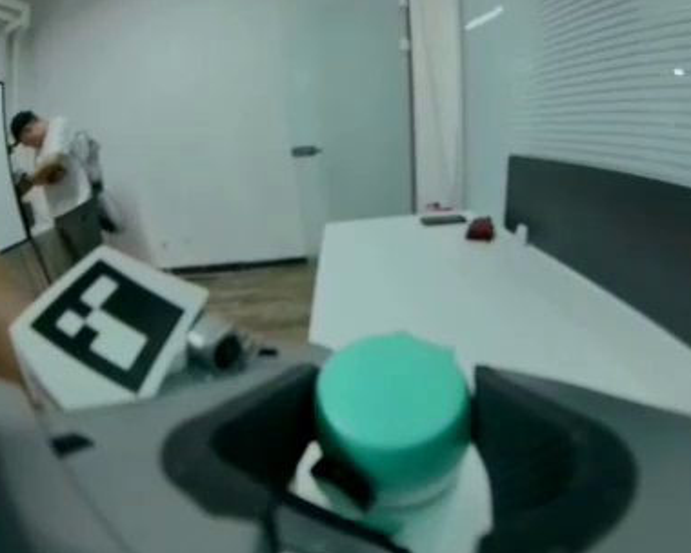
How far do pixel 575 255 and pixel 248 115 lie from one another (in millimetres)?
2340

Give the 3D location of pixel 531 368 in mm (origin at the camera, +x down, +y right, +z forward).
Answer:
(144, 266, 340)

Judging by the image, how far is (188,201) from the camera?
227.7 cm

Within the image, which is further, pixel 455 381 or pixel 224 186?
pixel 224 186

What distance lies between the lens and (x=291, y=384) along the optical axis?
0.090 metres

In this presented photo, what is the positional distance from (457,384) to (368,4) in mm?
2430

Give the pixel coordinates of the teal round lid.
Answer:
[390, 406]

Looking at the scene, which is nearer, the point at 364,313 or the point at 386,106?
the point at 364,313

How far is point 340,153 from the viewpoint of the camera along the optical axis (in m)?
1.984

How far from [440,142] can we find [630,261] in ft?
7.322

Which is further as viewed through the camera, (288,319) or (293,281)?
(293,281)

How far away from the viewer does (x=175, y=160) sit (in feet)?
6.920

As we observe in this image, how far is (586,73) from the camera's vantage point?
353 millimetres

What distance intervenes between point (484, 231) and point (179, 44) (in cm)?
270.8

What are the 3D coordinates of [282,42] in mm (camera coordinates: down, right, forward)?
(-1707, -532, 1599)

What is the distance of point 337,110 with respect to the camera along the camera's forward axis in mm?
1827

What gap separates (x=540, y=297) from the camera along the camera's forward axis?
0.476 meters

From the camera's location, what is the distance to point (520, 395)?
0.212 feet
